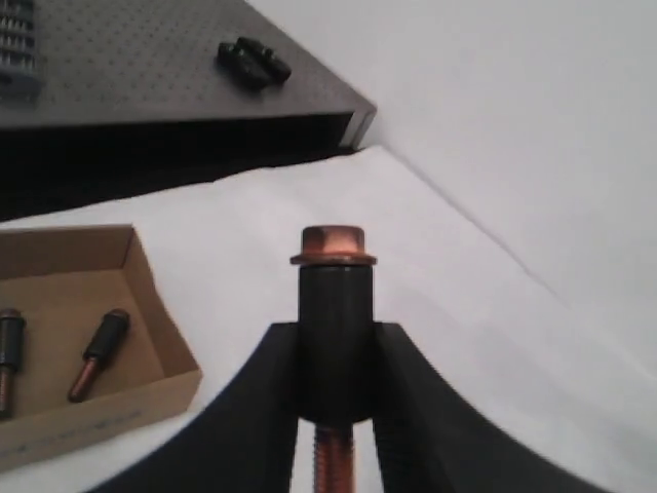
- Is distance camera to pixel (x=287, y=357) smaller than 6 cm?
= no
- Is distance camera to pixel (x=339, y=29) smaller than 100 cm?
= yes
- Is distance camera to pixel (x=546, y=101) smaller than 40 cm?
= no
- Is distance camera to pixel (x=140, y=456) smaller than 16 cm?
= no
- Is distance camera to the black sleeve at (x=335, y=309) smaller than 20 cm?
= yes
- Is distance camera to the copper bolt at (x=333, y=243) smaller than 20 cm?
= yes
